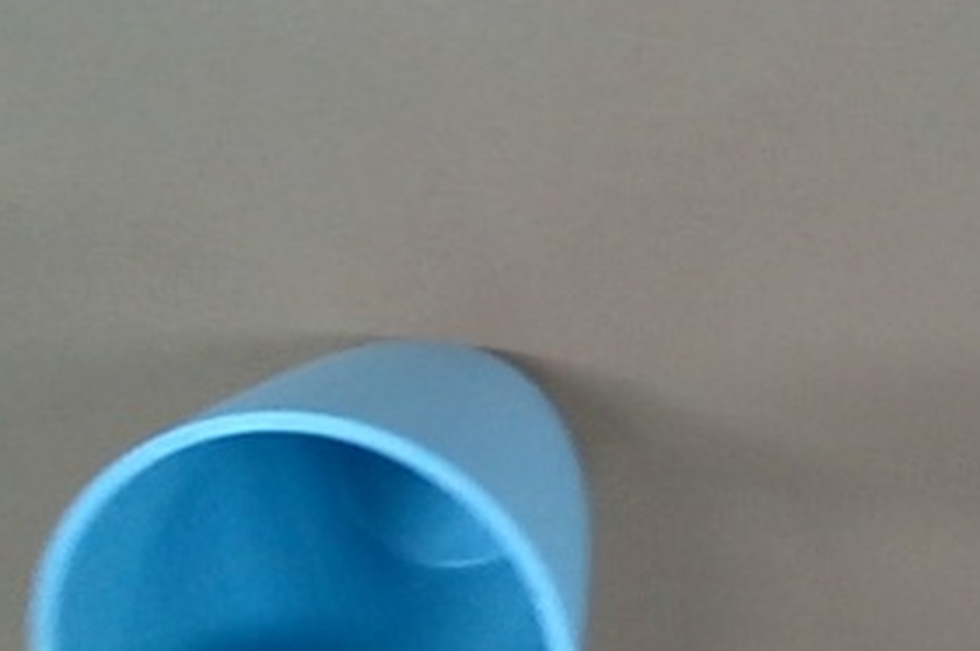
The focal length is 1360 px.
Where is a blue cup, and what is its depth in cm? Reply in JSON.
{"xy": [309, 621], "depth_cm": 26.2}
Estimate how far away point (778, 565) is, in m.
0.30
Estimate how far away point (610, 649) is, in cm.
30.6
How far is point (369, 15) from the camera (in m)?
0.27
